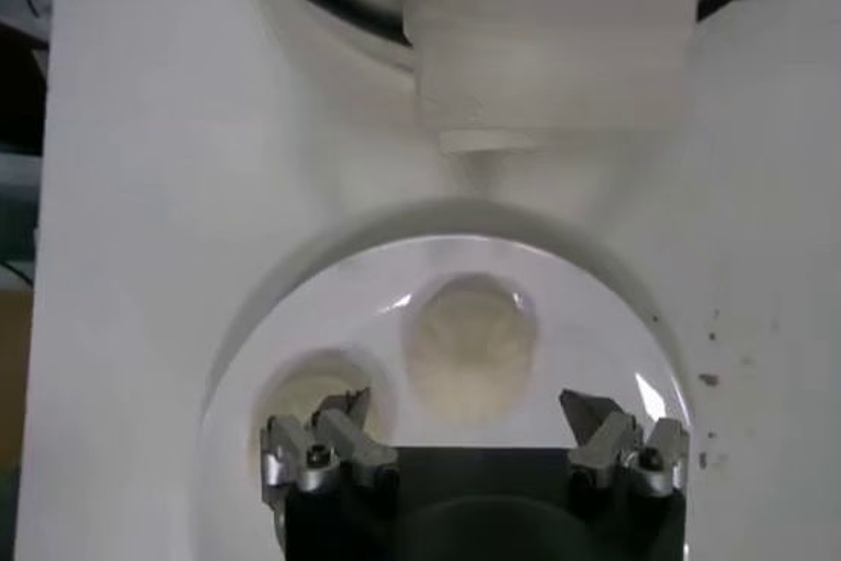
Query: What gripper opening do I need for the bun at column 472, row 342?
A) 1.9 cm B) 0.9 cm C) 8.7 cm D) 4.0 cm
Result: C) 8.7 cm
